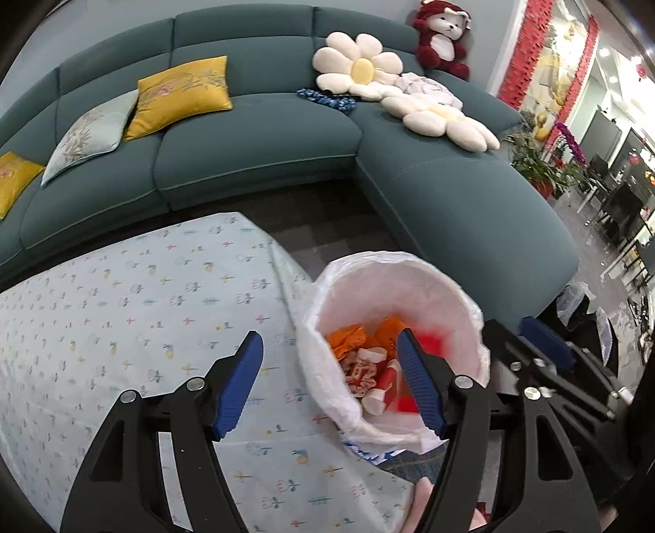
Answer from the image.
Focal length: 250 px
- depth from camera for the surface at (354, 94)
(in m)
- 0.975 meters.
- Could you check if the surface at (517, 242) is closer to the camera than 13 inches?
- No.
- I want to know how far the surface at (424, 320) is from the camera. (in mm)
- 402 millimeters.
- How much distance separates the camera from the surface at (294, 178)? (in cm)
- 83.0 centimeters.
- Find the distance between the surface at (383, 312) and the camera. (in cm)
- 43.7 centimeters.
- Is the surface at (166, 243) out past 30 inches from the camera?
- No.
